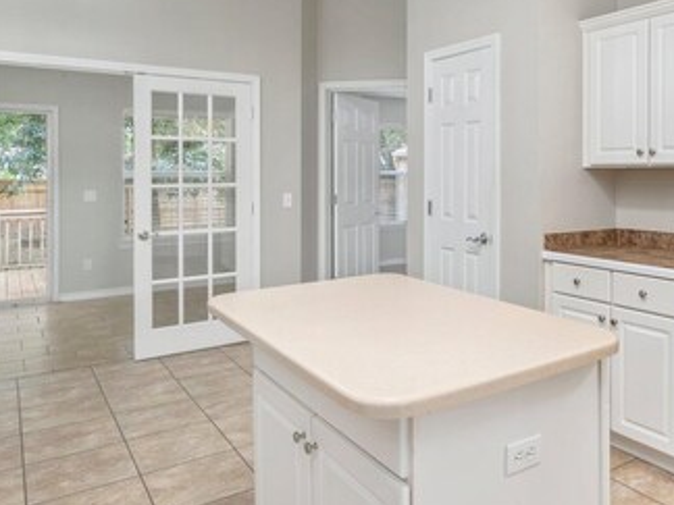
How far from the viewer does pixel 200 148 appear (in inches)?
191

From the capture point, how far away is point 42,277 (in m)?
8.64

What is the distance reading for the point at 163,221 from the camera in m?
4.81

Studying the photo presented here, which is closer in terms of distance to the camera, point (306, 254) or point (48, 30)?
point (48, 30)

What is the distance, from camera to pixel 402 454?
4.13 feet

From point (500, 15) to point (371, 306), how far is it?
6.99 ft

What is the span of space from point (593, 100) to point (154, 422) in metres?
2.99

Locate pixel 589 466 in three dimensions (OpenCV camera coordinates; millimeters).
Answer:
(647, 547, 1503)

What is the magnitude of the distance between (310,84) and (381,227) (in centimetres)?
233

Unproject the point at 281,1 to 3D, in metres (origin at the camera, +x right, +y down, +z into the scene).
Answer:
(-0.43, -2.08, 5.01)

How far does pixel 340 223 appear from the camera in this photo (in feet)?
18.4

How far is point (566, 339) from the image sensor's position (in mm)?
1488

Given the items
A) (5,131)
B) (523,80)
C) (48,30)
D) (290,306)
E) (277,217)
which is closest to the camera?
(290,306)

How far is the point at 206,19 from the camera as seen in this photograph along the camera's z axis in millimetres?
4775

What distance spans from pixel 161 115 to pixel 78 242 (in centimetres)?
315

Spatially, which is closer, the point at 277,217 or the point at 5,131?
the point at 277,217

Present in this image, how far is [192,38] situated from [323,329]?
144 inches

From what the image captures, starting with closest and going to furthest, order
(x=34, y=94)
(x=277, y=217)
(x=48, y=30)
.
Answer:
(x=48, y=30) → (x=277, y=217) → (x=34, y=94)

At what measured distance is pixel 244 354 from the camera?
4.86 meters

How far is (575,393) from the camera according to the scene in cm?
146

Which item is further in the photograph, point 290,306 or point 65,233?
point 65,233

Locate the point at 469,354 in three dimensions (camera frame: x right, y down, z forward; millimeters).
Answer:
(318, 240, 1427)

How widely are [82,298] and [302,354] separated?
6.43 meters
